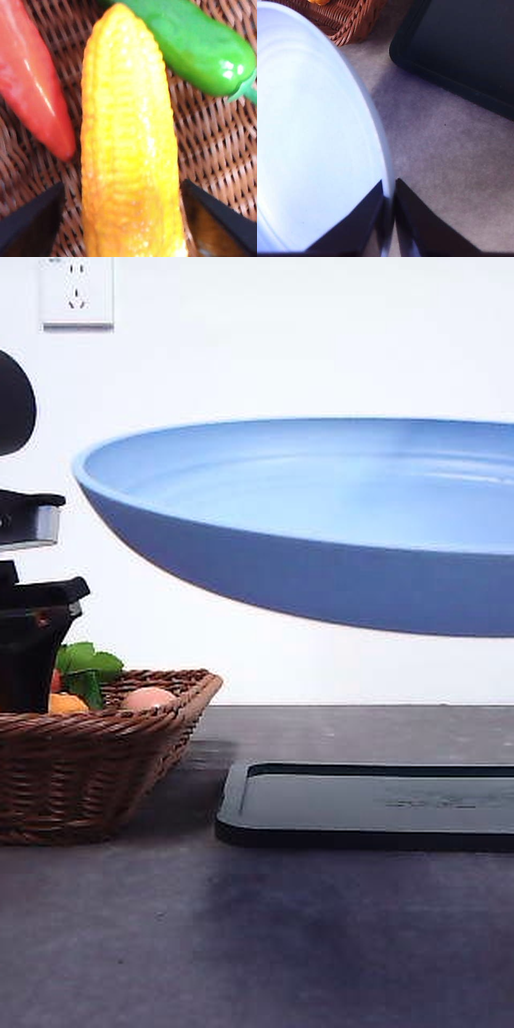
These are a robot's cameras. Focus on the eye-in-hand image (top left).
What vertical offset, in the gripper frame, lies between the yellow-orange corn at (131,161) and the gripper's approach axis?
0.9 inches up
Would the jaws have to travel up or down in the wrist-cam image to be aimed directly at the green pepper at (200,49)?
Up
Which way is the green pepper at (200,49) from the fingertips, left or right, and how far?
1.4 inches right
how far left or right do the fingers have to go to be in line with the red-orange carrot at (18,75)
2.1 inches left
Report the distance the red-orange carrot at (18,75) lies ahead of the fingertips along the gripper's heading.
~0.7 inches
